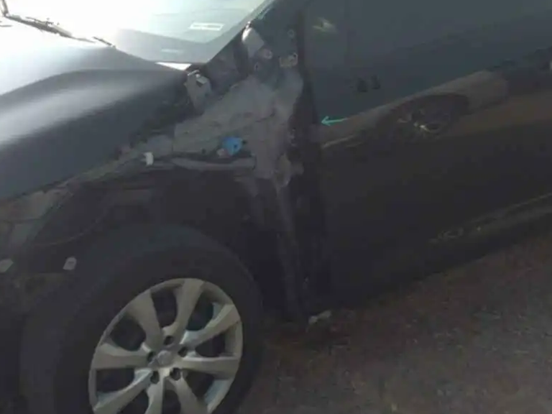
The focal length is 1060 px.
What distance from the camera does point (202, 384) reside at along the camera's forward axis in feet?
10.9

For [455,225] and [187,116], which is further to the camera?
[455,225]

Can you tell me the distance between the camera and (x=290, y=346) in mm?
4023

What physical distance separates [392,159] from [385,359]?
82cm

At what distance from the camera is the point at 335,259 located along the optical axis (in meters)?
3.53

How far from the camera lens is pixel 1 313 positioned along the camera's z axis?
116 inches

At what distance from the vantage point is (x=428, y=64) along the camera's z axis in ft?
11.8

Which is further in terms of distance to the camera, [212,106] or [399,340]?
[399,340]

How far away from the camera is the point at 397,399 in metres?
3.69

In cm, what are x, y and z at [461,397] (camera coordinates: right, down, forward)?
(64, 66, 370)

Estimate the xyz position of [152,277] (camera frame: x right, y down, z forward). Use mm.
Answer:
(-353, 200, 3036)

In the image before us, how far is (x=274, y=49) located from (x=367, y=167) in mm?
510

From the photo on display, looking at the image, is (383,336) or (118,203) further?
(383,336)

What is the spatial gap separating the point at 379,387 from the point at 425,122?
946mm

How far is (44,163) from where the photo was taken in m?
2.91

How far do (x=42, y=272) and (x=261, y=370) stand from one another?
1141 millimetres

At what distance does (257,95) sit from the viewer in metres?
3.27

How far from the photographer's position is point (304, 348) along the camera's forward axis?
4.00 m

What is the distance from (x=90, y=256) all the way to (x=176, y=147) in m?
0.41

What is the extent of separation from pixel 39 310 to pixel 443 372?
1571 millimetres

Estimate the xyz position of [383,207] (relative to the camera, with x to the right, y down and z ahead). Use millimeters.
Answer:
(360, 1, 3577)
